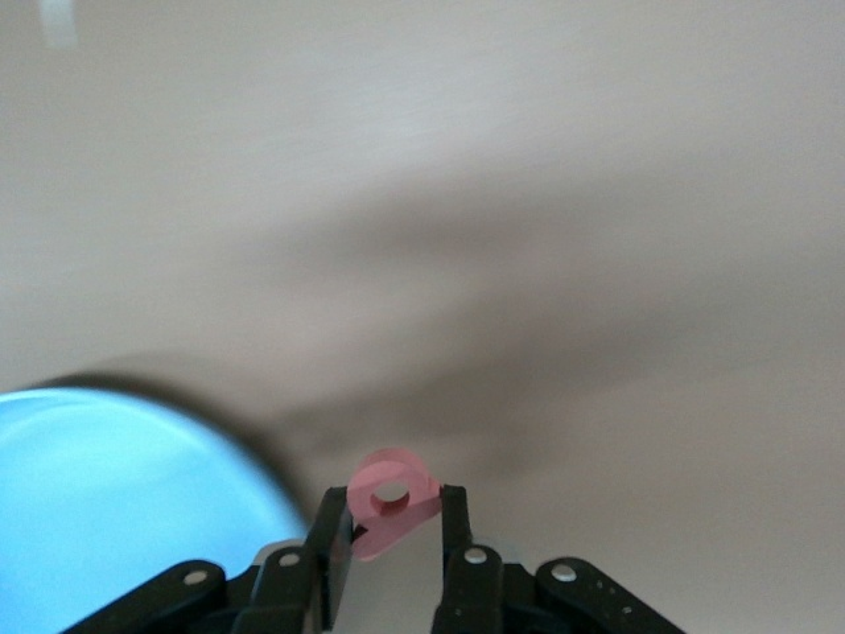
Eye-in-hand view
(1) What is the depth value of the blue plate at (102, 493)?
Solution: That's 24.1 cm.
